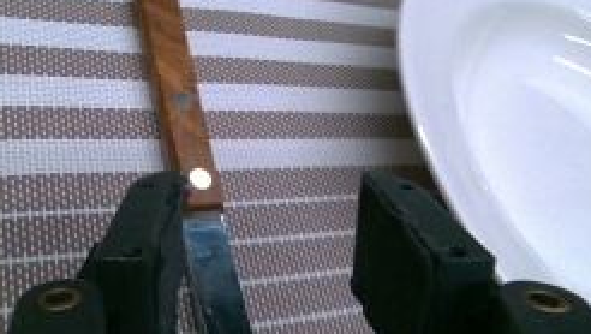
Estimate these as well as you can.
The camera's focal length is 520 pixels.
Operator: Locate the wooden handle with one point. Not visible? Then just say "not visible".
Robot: (174, 82)
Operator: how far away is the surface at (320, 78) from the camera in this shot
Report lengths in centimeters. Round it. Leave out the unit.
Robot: 21
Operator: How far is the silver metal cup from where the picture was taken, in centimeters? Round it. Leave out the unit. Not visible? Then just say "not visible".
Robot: not visible
